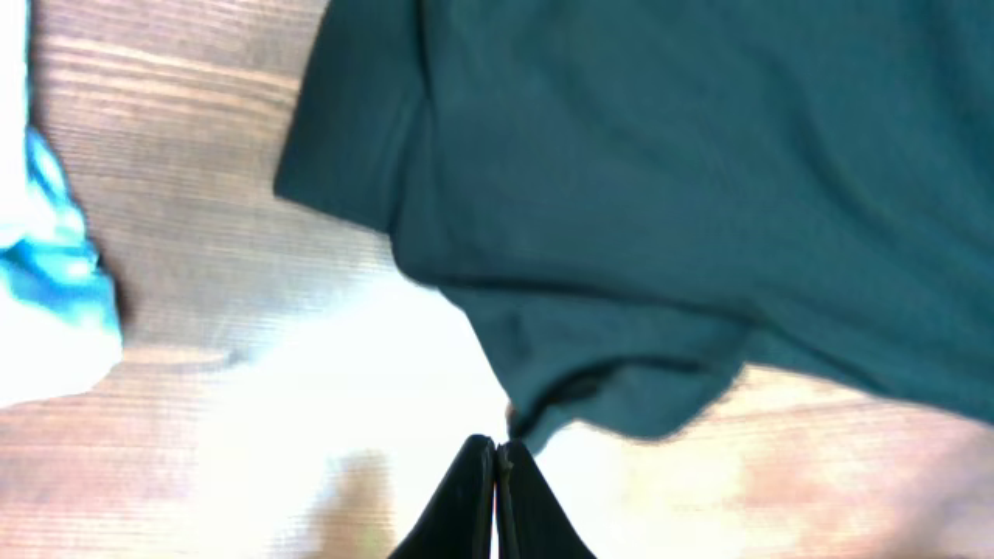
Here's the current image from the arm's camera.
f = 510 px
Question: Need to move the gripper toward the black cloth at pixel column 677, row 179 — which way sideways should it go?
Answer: right

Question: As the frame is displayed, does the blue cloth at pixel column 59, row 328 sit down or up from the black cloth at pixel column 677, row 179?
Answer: down

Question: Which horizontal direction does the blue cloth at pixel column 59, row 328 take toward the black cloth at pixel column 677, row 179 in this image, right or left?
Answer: right

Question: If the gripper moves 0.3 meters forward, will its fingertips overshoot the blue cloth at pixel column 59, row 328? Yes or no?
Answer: yes

